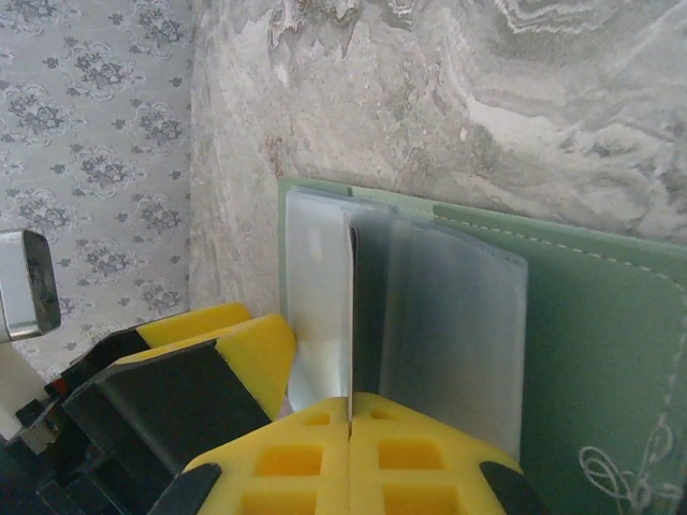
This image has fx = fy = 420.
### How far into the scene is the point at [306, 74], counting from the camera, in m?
0.181m

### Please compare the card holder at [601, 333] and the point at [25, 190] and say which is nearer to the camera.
the card holder at [601, 333]

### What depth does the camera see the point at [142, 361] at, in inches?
5.2in

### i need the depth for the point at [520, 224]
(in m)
0.083m

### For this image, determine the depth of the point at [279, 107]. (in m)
0.212m

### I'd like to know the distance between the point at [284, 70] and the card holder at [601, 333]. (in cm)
18.6cm

